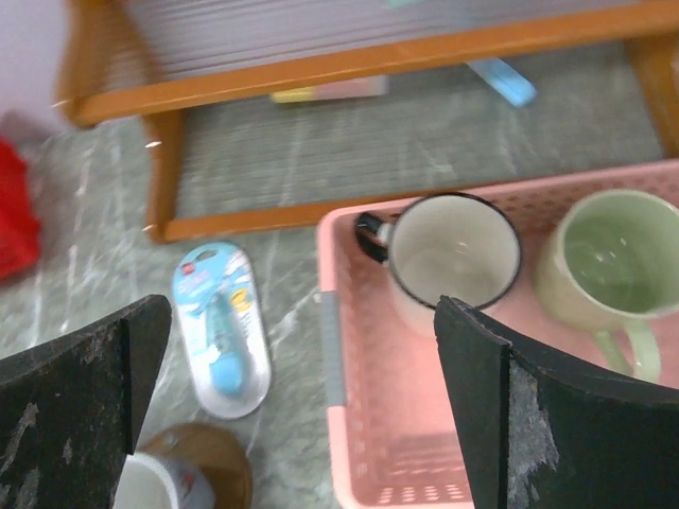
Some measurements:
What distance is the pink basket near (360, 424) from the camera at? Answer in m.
~0.334 meters
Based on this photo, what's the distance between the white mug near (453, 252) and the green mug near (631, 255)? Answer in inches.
~5.5 inches
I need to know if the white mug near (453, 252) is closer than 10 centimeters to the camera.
no
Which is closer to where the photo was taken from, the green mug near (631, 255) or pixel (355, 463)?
pixel (355, 463)
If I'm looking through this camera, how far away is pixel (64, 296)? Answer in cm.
~45.9 centimeters
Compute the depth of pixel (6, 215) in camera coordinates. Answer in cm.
~43.5 centimeters
